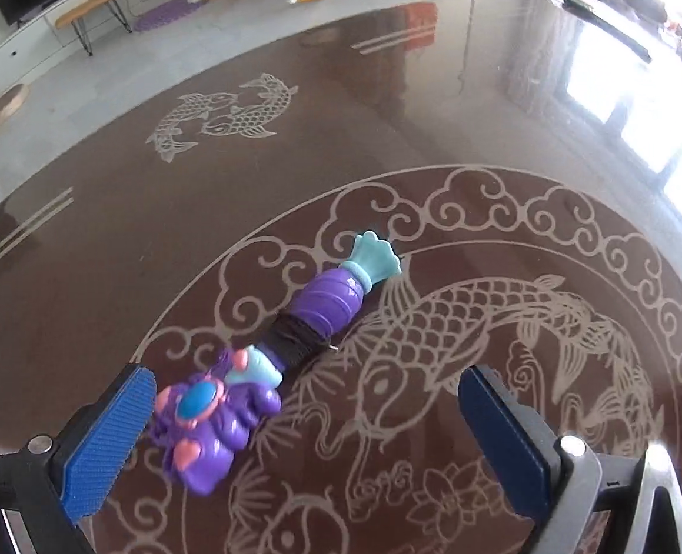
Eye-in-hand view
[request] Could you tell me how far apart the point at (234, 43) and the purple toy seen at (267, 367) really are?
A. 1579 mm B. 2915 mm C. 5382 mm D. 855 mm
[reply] A
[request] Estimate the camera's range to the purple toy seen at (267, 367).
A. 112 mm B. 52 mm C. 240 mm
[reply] A
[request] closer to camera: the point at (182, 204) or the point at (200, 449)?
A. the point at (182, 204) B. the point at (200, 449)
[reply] B
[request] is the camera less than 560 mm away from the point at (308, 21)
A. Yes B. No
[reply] B
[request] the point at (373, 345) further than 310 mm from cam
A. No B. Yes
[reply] A
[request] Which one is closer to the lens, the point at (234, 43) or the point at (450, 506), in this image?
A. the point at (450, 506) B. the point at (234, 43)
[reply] A
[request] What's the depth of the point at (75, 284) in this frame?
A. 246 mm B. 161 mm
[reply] B
